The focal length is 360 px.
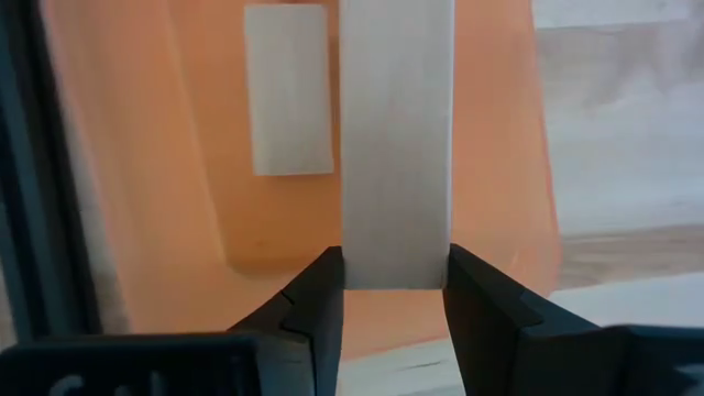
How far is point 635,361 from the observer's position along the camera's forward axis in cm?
3.8

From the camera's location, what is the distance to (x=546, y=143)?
0.177m

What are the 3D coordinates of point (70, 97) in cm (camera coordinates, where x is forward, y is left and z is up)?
(15.1, 12.2, 4.5)

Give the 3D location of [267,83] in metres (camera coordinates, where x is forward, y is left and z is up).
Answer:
(0.131, 0.032, 0.044)

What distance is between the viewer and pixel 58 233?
0.154m

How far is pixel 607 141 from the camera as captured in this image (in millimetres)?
180

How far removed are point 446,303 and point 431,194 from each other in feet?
0.098

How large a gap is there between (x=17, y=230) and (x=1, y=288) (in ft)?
0.098

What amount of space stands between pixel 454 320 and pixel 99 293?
0.160 meters

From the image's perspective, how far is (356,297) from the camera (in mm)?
175

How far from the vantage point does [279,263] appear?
16.9 cm

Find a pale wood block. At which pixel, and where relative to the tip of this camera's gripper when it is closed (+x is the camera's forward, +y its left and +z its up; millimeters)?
(395,143), offset (-14, -1, 35)

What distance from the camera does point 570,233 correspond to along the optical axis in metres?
0.184

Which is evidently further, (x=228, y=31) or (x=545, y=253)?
(x=545, y=253)

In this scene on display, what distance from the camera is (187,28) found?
15.3 cm

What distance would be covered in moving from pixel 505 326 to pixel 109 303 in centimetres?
17.3

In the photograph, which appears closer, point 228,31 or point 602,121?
point 228,31

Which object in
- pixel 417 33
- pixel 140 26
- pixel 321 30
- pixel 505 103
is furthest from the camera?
pixel 505 103
